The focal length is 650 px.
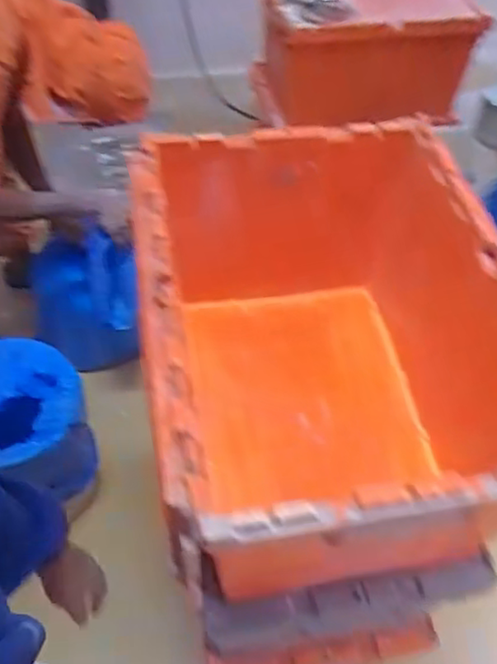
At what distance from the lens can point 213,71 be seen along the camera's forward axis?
276.7cm

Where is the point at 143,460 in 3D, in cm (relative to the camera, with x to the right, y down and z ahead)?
(-27.0, 33.4, 168.4)

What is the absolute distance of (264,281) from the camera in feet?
3.873

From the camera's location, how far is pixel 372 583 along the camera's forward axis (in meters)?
0.833

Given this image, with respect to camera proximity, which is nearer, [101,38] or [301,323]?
[301,323]

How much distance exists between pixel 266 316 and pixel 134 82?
1.790 feet

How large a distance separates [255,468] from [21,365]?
630mm

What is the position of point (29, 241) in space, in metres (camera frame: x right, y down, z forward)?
(-0.631, -0.257, 1.963)

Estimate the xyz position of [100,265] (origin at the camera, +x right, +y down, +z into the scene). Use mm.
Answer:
(-344, -152, 1568)

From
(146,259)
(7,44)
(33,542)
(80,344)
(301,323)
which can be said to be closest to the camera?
(33,542)

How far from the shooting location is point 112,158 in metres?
2.389

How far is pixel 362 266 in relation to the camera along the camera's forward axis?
1.113m

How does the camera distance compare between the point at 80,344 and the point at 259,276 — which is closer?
the point at 259,276

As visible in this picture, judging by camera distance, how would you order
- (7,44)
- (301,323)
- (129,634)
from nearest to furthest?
(301,323) < (7,44) < (129,634)

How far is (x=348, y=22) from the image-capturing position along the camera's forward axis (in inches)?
77.44

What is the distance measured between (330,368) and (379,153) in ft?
1.097

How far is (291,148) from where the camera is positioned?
0.970 meters

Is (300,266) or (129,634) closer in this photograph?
(300,266)

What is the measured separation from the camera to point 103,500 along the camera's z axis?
5.362 ft

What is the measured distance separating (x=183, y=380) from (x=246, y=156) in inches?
17.77

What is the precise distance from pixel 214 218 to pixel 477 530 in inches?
24.71

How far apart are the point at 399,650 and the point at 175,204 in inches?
33.54

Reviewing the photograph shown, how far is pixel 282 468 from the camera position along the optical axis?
1.011 m
